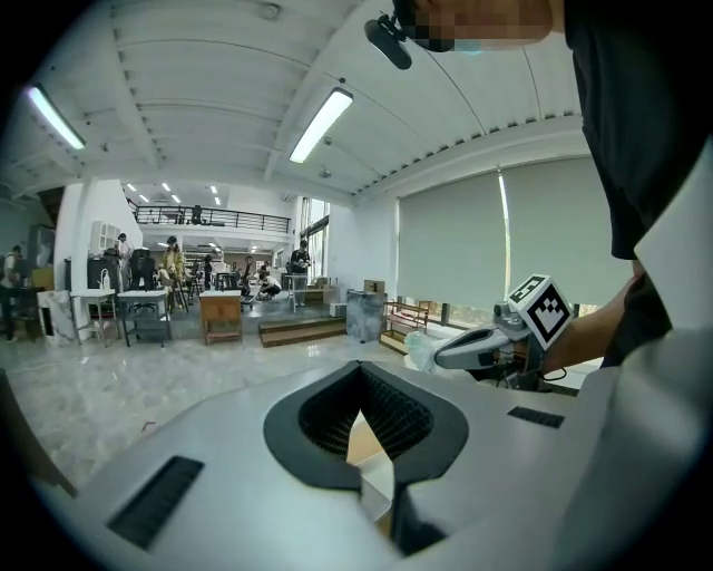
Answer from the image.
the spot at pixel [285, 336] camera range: 2.54 m.
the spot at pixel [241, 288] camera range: 3.12 m.
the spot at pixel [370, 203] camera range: 3.39 m.
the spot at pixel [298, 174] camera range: 2.75 m.
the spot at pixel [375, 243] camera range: 3.31 m.
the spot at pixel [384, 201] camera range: 3.09 m.
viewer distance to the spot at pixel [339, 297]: 4.22 m.
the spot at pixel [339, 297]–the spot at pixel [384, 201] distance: 2.48 m.
